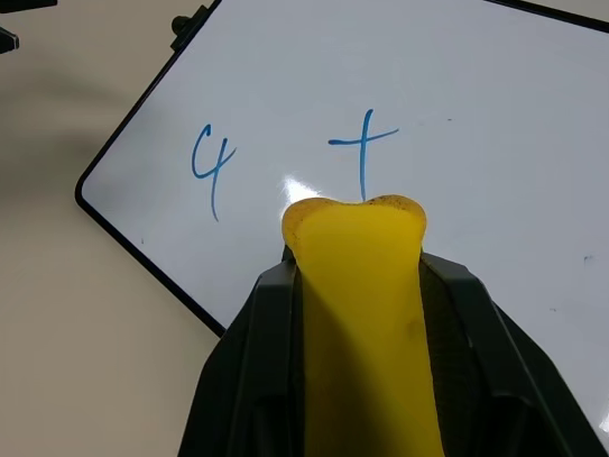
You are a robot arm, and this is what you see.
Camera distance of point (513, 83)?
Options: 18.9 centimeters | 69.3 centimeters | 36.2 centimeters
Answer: 18.9 centimeters
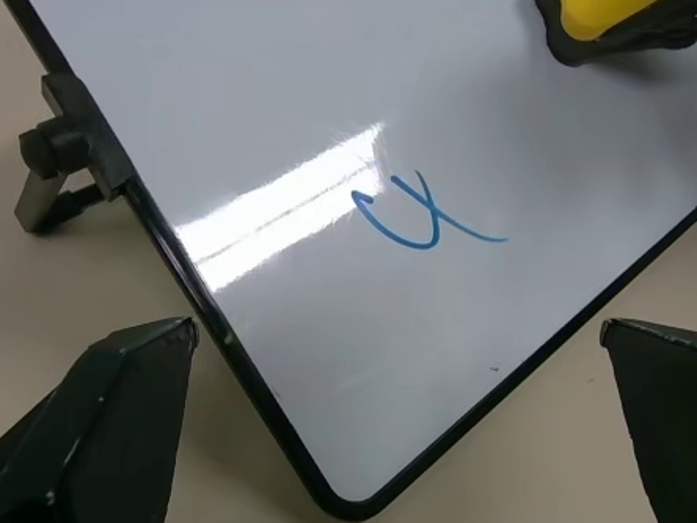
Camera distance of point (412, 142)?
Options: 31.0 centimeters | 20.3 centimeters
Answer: 20.3 centimeters
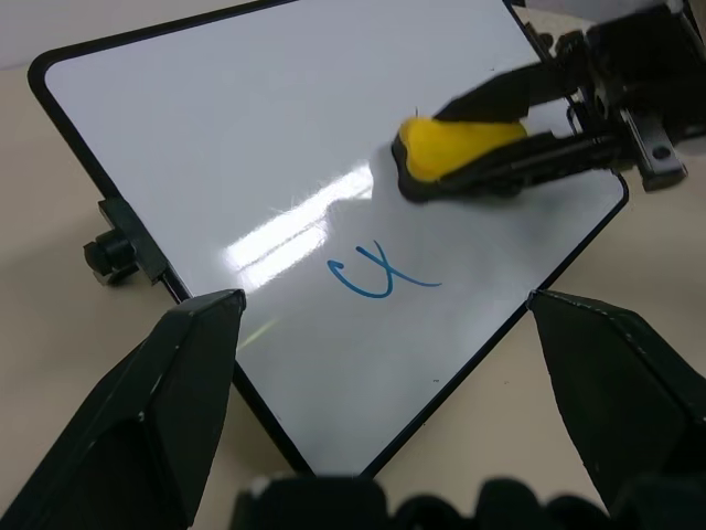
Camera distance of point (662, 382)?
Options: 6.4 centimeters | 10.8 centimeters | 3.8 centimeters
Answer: 6.4 centimeters
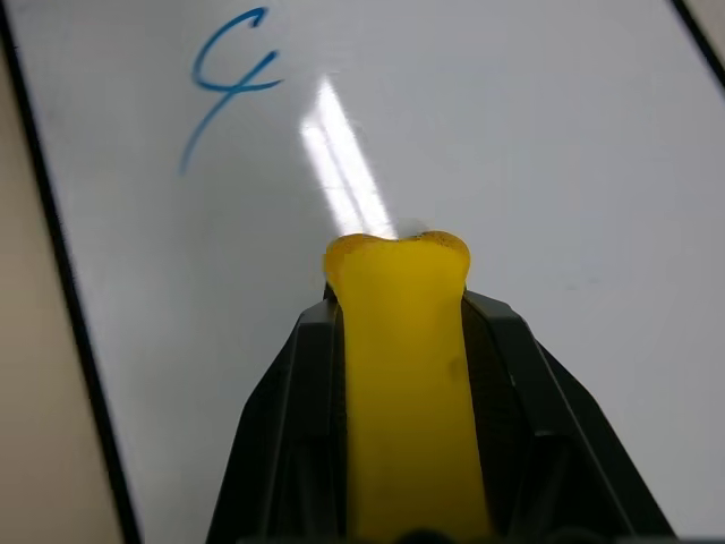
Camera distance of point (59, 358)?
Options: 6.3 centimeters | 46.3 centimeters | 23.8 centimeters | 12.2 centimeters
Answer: 12.2 centimeters
